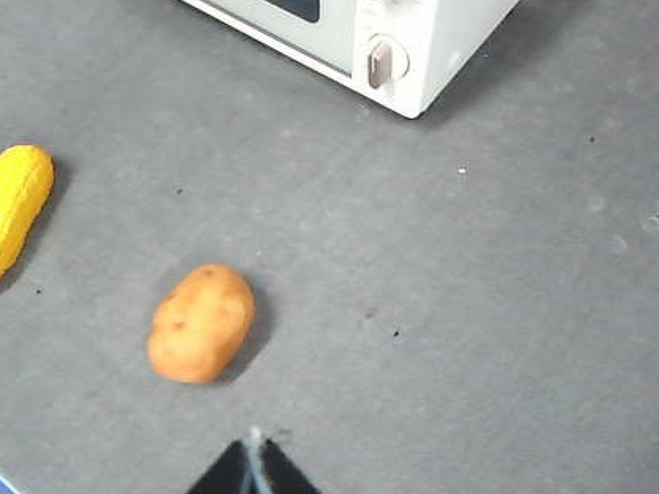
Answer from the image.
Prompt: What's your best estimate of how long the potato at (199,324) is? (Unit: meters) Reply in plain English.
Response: The longest side of the potato at (199,324) is approximately 0.088 meters.

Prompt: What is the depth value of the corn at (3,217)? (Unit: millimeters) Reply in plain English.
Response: From the viewpoint of this photo, the corn at (3,217) is 537 millimeters away.

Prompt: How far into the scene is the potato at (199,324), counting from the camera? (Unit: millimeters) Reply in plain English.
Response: Seen from the camera, the potato at (199,324) lies at a depth of 470 millimeters.

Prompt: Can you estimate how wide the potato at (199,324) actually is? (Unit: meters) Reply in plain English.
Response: To grasp the potato at (199,324), the gripper must open about 0.063 meters.

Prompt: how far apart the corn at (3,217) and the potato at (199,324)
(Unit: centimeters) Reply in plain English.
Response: Measured in 3D, the distance from the corn at (3,217) to the potato at (199,324) is 18.5 centimeters.

